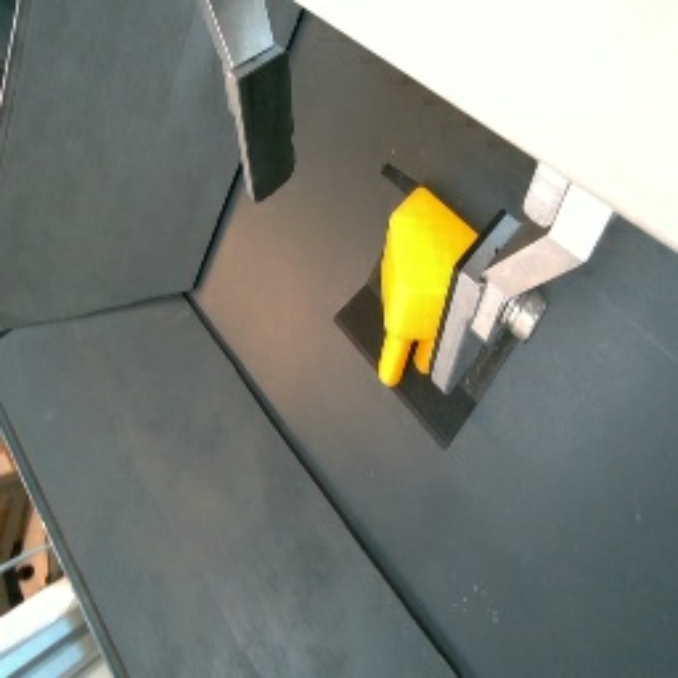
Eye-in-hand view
the surface at (419, 650) depth: 13.8 inches
the surface at (67, 207) to the surface at (517, 380) depth separation: 4.2 inches
farther from viewpoint the surface at (279, 324) vs the surface at (430, 237): the surface at (279, 324)
